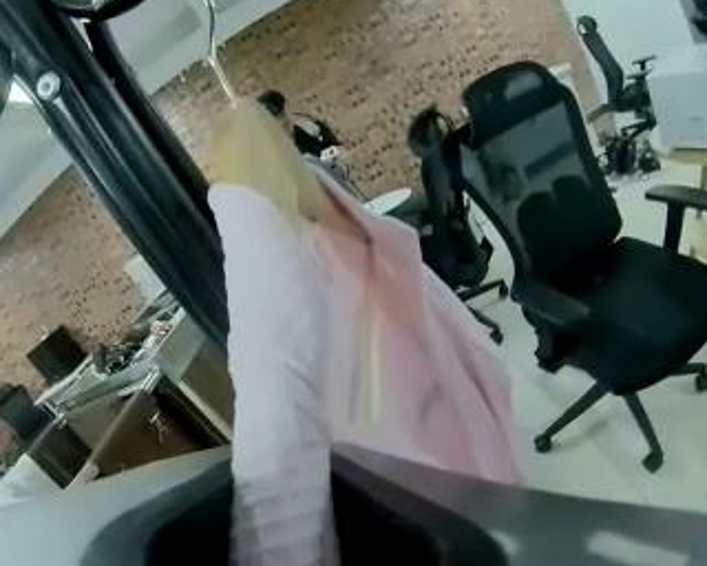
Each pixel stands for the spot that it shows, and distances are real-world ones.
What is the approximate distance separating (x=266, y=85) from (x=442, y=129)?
2.047m

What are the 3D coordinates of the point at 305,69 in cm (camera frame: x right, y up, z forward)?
(-35.6, 187.7, 261.3)

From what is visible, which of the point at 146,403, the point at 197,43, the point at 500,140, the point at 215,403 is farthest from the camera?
the point at 197,43

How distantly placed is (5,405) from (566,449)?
5.485m

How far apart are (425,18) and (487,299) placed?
260.6cm

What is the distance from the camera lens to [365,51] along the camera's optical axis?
266.0 cm

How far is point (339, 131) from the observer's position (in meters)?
2.873

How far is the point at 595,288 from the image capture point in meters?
0.970

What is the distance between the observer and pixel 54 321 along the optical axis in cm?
278.8

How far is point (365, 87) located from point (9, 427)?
21.011ft

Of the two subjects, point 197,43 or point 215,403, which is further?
point 197,43

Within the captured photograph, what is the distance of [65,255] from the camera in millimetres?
2615

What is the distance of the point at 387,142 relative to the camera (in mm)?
3004

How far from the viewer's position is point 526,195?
0.978 meters

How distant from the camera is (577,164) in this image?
3.193ft

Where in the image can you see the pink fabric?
[281,454]

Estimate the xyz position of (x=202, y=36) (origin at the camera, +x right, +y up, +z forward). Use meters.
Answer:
(-1.216, 2.160, 2.284)

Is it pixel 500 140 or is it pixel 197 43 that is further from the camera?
pixel 197 43
